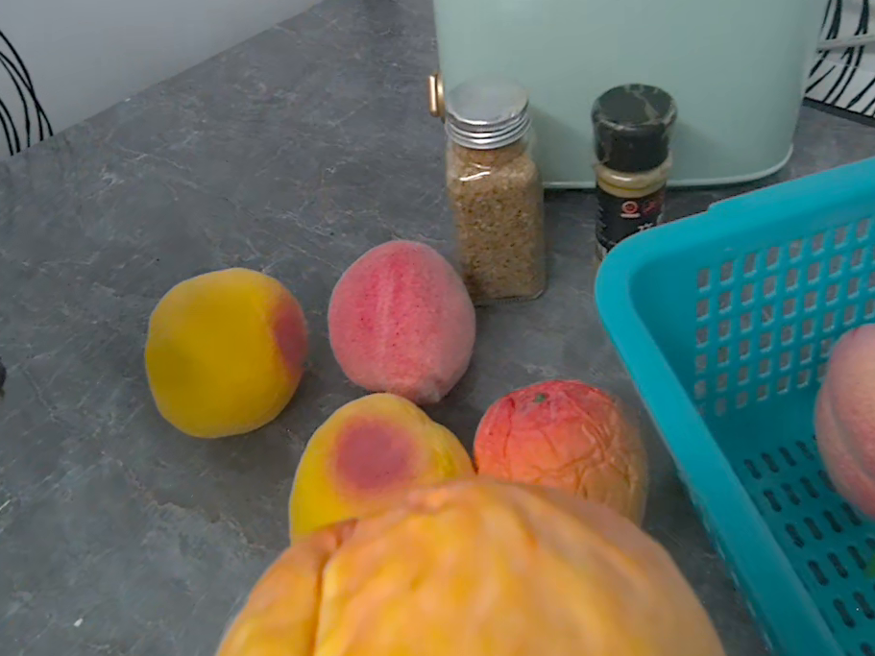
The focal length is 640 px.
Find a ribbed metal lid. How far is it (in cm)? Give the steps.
Pixel: (485, 108)
Edges: (445, 113), (528, 113)
Size in the image = 528 - 445 = 83 px
Physical size ≈ 4.0 cm
Distance from the camera = focal length × physical size / size in the image = 640 × 4.0 / 83 = 30.8 cm
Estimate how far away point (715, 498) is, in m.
0.18
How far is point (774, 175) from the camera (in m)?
0.44
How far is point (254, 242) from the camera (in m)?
0.44
